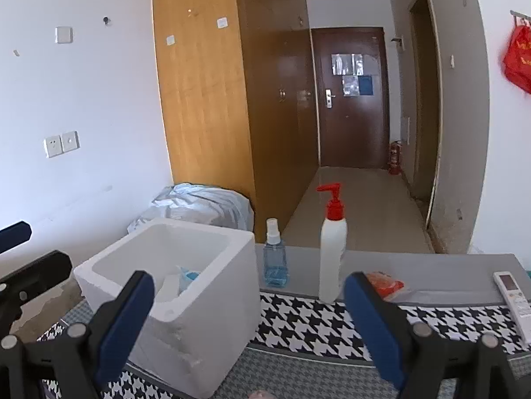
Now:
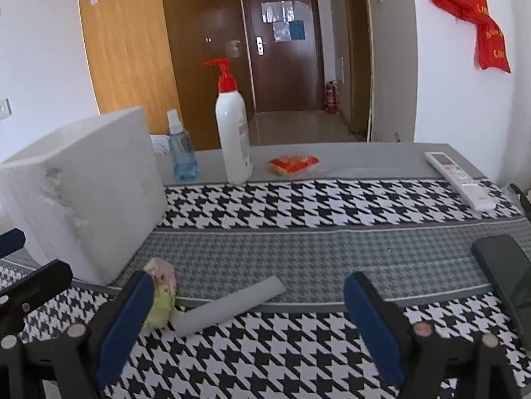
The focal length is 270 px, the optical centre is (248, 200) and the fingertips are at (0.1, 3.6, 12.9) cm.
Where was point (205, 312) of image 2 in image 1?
out of view
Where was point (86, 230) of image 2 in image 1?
[197, 367]
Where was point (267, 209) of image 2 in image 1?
[354, 337]
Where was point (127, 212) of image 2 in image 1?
[230, 339]
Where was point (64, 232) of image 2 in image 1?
[173, 364]
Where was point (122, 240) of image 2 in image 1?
[222, 363]
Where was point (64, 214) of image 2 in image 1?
[181, 358]
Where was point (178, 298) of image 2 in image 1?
out of view
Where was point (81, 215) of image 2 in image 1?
[196, 357]
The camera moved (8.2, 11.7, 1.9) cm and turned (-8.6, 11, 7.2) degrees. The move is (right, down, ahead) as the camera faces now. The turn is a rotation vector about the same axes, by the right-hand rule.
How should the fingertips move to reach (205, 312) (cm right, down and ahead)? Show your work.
Same point in image 1: out of view, so can't triangulate
Estimated depth ≈ 22.3 cm
Right of the camera ≈ -3.8 cm
Down from the camera ≈ 9.9 cm
From the fingertips = (right, down, depth) - fingertips = (-3.8, 9.9, 22.3) - (0.1, 3.6, 12.9) = (-3.9, 6.3, 9.4) cm
Would closing now pinch that exact spot? no
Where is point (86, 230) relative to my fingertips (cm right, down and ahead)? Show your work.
Same point in image 1: (197, 367)
Lens distortion: too large to triangulate
Estimated depth ≈ 23.4 cm
Right of the camera ≈ -16.2 cm
Down from the camera ≈ 3.0 cm
From the fingertips = (right, down, depth) - fingertips = (-16.2, 3.0, 23.4) - (0.1, 3.6, 12.9) = (-16.3, -0.6, 10.5) cm
Would closing now pinch that exact spot? no
